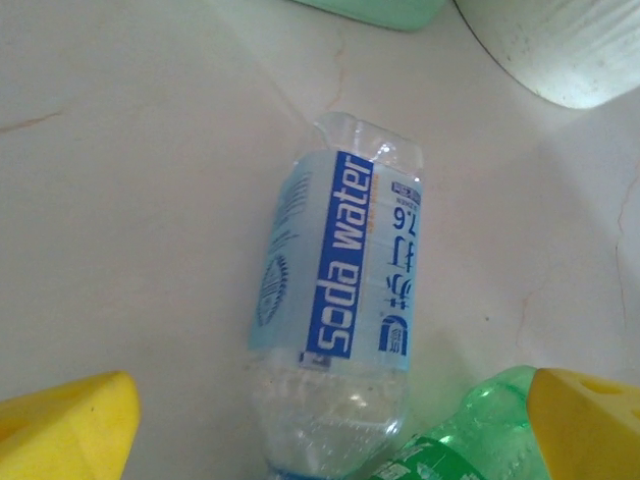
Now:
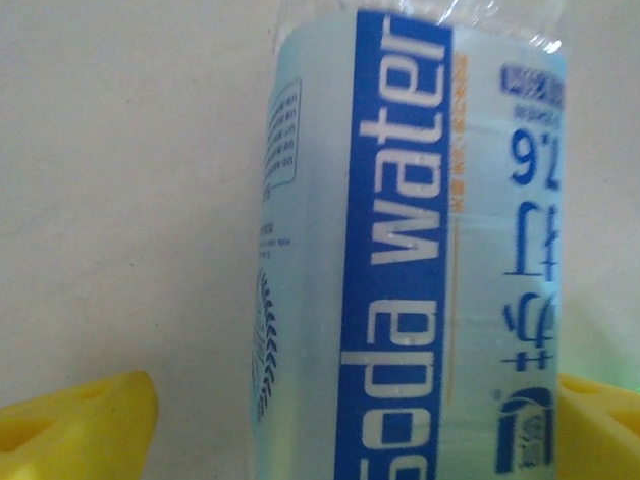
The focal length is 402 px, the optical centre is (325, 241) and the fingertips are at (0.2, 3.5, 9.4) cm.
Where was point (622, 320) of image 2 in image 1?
[469, 352]
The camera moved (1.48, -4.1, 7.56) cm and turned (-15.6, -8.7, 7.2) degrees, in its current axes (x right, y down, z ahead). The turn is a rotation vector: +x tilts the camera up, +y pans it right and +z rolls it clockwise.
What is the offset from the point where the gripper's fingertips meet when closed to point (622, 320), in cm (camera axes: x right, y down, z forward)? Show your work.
In image 1: (469, 352)
Lens distortion: small
With the camera's turn undone = (469, 352) rotated by (15.6, 8.7, -7.2) degrees = (543, 220)
Parallax in y = 220 - 320 = -100 px
Pixels from centre = 220 - 241 = -21 px
Depth = (focal length * move down - pixels from centre * move ahead) / parallax = (402 * (-4.1) - (-21) * 7.56) / (-100) = (-1648.2 - (-158.76)) / (-100) = -1489.44 / (-100) = 14.9 cm
Right of the camera = (x - centre x) * depth / focal length = (622 - 325) * 14.9 / 402 = 11.0 cm
Down from the camera = (y - centre y) * depth / focal length = (320 - 241) * 14.9 / 402 = 2.9 cm
Offset = (right, down, depth) - fingertips = (11.0, 2.9, 14.9) - (0.2, 3.5, 9.4) = (10.8, -0.6, 5.5) cm
Between the fingers? no
